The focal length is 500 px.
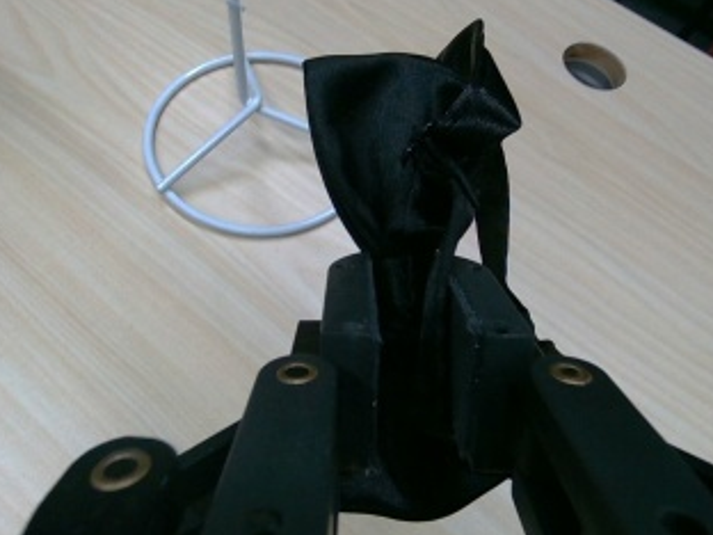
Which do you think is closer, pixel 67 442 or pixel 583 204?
pixel 67 442

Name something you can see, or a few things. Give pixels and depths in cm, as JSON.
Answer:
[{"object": "black satin pouch", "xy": [407, 163], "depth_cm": 8.8}]

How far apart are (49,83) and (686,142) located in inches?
16.56

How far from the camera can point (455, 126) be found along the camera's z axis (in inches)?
3.41

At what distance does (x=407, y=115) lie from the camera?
87 mm

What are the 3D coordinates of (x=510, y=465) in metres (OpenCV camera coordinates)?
(0.025, 0.032, 0.079)

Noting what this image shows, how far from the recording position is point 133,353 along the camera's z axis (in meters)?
0.238

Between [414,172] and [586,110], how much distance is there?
31.1 centimetres

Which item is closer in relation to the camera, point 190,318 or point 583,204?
point 190,318

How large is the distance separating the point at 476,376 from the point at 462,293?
1.6cm

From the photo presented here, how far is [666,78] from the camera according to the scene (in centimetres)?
36.9

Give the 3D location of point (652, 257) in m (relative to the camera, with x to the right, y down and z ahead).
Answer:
(0.179, -0.006, 0.298)

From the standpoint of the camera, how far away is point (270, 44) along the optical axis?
13.19 inches

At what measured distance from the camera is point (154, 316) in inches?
9.71

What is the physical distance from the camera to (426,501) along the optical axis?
3.40 inches

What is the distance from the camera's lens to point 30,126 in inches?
11.24

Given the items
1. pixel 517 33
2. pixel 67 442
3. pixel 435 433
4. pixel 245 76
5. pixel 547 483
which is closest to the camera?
pixel 547 483

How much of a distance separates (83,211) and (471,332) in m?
0.255
